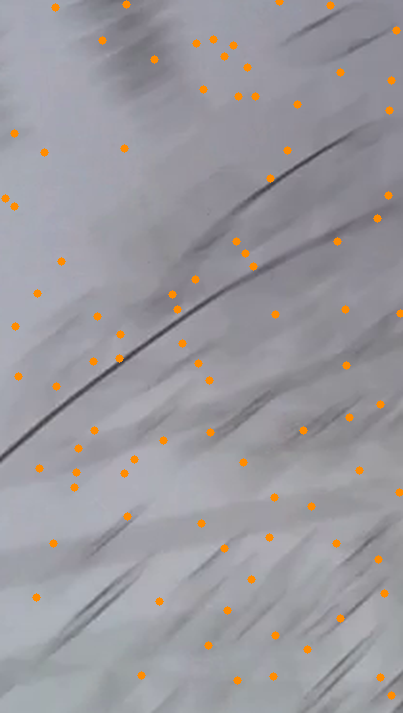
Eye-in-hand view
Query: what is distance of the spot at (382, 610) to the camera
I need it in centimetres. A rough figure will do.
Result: approximately 9 cm
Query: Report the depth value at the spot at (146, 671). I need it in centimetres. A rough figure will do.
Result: approximately 8 cm
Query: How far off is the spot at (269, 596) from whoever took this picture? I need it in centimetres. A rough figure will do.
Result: approximately 8 cm
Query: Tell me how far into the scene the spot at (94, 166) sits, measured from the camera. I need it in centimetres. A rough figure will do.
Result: approximately 8 cm
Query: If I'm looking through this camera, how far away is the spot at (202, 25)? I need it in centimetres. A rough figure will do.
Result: approximately 8 cm
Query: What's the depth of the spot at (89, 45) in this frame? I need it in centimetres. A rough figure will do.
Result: approximately 8 cm
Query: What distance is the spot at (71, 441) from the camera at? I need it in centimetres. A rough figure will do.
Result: approximately 8 cm
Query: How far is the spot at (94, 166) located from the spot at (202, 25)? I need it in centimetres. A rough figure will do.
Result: approximately 2 cm
